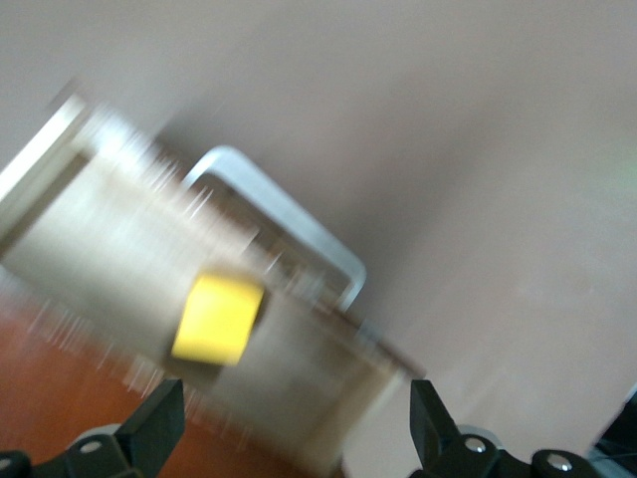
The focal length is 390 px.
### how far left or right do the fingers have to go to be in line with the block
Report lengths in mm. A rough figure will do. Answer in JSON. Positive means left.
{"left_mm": 71}

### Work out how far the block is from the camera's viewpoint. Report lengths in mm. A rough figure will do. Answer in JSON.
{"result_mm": 304}

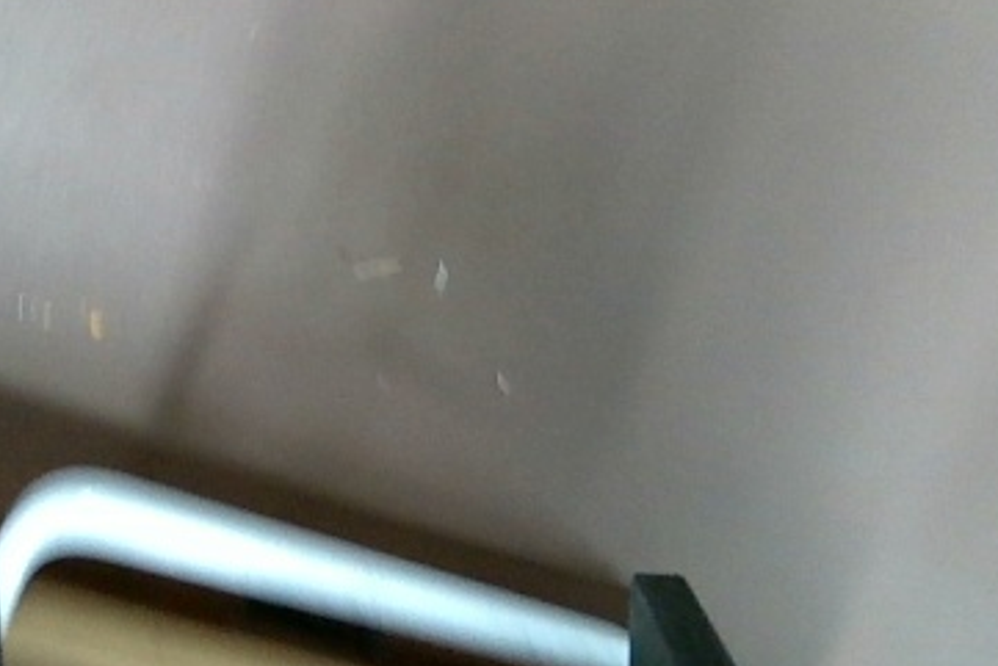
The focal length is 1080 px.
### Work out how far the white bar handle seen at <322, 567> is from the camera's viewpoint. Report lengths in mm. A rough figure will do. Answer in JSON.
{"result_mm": 243}

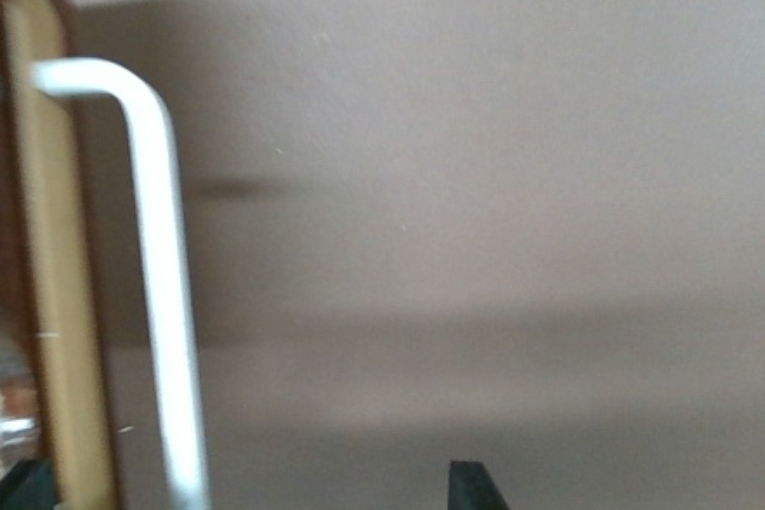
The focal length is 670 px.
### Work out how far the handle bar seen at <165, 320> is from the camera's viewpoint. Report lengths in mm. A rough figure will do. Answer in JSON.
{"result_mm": 182}

